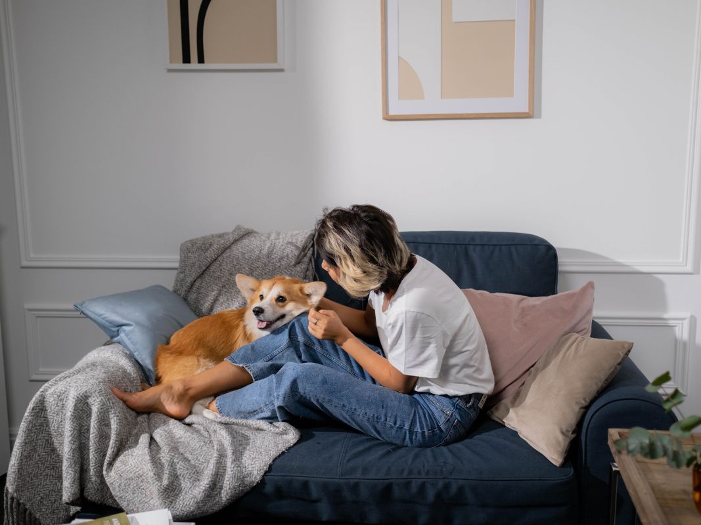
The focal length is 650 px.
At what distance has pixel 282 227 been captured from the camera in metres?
2.59

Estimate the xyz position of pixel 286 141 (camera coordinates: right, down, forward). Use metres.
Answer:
(-0.25, -0.47, 2.53)

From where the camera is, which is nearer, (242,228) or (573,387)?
(573,387)

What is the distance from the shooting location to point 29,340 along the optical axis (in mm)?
2718

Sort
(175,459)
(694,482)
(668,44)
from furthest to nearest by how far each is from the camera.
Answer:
(668,44) > (175,459) > (694,482)

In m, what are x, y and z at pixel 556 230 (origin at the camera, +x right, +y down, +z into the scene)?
(0.79, -0.12, 2.47)

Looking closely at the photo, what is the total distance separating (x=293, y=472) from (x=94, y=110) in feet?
5.60

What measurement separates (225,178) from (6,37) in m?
1.01

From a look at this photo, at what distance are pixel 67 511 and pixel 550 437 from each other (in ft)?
4.20

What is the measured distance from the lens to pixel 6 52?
2.55 m

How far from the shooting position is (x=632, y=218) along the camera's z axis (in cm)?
242

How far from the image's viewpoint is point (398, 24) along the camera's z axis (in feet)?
7.82

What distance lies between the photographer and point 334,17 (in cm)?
243

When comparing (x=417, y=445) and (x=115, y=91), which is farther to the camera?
(x=115, y=91)

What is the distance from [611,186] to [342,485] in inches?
60.0

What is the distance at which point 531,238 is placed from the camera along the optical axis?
2273 mm

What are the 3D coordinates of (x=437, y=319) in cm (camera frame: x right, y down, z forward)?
(22, 15, 166)

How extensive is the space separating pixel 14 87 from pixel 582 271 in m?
2.34

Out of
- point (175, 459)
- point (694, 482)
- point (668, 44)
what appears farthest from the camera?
point (668, 44)

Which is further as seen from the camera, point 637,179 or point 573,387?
point 637,179

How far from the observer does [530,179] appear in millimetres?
2442

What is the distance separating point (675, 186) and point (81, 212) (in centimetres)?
232

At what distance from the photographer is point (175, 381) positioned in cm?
190
